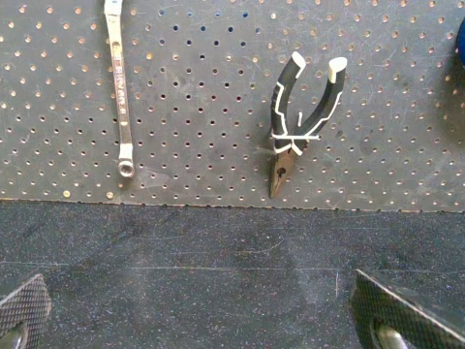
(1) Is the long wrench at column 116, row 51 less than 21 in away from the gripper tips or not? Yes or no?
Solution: Yes.
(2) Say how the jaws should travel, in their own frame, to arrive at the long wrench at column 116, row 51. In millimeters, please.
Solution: 82 mm left, 48 mm up, 228 mm forward.
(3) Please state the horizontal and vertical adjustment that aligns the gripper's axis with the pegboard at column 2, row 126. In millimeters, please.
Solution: 220 mm left, 29 mm down.
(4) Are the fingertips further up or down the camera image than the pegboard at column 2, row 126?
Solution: Down.
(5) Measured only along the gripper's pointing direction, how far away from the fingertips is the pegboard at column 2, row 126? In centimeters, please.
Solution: Roughly 24.2 cm.
